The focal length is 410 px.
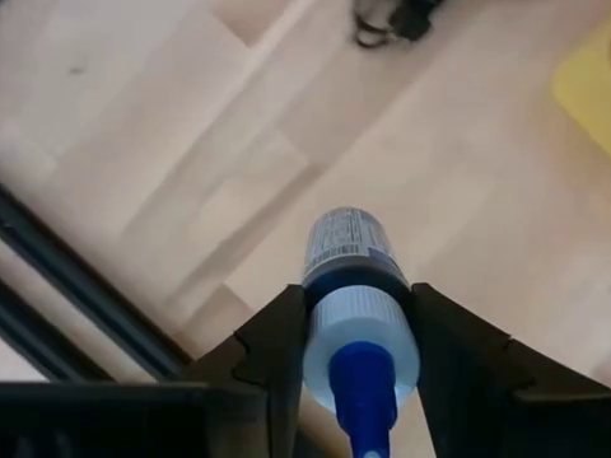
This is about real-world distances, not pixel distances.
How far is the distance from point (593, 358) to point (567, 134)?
0.162m

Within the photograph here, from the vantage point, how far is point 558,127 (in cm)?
27.8

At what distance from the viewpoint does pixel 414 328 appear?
90mm

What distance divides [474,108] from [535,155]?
5.3 centimetres

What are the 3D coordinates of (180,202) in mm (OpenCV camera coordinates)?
(-85, -18, 279)

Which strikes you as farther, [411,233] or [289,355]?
[411,233]

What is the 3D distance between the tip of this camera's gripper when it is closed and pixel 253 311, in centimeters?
18.6

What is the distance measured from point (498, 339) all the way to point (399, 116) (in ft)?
0.746

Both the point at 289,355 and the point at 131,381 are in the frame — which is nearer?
the point at 289,355

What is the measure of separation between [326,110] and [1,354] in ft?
0.908

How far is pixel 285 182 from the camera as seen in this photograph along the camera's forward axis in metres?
0.279

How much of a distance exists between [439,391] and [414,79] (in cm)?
24.1

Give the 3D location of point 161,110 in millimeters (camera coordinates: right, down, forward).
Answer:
(-95, -79, 273)

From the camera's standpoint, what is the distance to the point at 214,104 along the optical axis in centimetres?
27.3

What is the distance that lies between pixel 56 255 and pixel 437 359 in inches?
10.56

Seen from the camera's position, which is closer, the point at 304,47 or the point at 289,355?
the point at 289,355

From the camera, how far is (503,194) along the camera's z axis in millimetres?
282

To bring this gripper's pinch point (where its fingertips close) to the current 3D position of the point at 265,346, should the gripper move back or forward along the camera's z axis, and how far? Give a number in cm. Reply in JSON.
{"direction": "back", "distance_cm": 3.9}

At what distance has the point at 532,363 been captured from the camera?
6.3cm

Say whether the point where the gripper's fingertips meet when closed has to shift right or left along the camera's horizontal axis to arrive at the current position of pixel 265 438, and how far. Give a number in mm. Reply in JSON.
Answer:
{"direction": "left", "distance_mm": 17}

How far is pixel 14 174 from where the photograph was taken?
10.98 inches

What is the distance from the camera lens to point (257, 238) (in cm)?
28.1

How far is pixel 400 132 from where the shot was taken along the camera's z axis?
277 millimetres

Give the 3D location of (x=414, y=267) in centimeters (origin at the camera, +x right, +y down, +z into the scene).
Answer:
(7.6, 2.7, 28.6)

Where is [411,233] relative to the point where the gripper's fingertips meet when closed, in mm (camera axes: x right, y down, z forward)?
(63, -17, 175)
